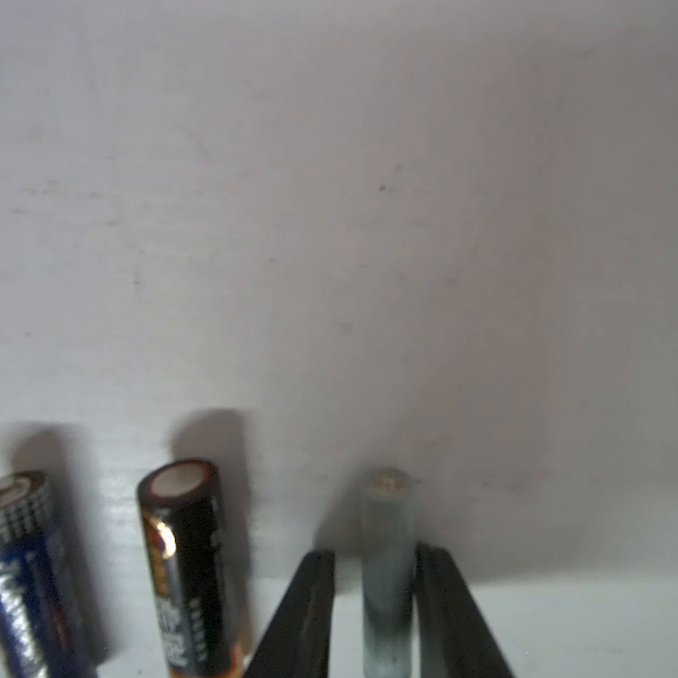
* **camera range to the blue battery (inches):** 3
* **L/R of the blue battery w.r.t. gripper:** left
